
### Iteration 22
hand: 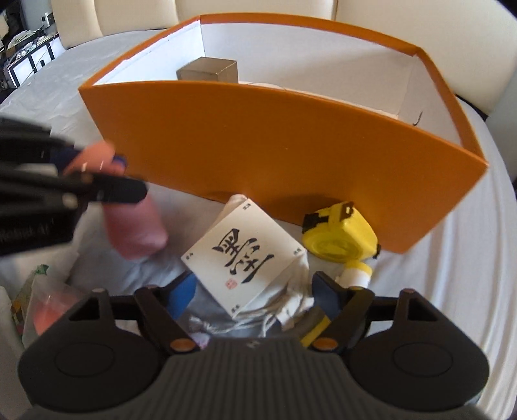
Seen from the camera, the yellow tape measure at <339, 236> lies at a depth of 0.154 m.
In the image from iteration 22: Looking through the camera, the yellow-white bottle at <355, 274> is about 0.155 m away.
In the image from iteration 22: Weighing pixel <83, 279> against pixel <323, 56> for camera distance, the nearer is pixel <83, 279>.

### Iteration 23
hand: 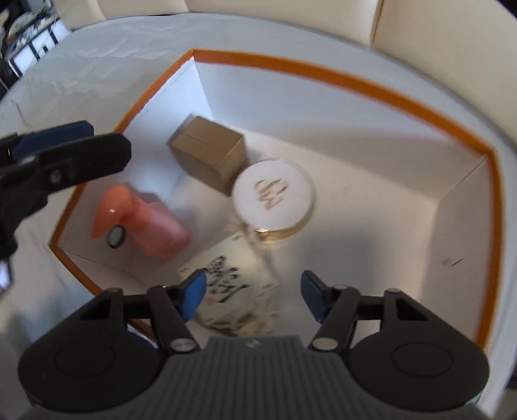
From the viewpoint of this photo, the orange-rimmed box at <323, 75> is 0.174 m away.

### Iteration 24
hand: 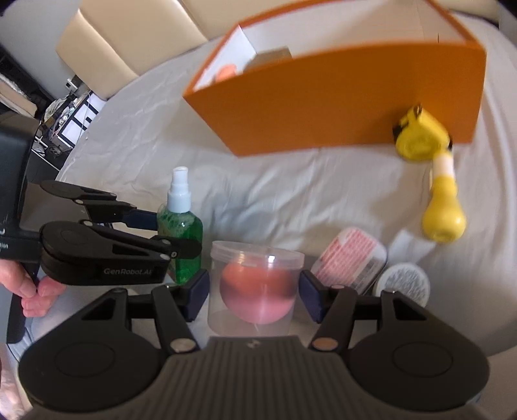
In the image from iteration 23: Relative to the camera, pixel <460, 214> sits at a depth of 0.161 m.
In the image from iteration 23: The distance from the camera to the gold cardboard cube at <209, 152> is 0.216 m.
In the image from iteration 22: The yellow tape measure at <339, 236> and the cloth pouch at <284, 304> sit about 0.057 m from each other.
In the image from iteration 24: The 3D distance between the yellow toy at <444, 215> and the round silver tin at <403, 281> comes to 0.065 m.
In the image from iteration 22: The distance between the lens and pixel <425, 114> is 0.163 m.
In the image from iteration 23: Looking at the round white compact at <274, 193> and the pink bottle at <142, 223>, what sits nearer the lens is the pink bottle.
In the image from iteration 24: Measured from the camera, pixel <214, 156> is 0.348 m away.
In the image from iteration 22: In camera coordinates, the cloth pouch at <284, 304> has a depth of 0.146 m.
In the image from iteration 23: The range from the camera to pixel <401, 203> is 0.236 m.
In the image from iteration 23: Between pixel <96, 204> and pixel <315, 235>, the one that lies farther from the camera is pixel <315, 235>.
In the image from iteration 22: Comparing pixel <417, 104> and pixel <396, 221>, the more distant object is pixel <417, 104>.
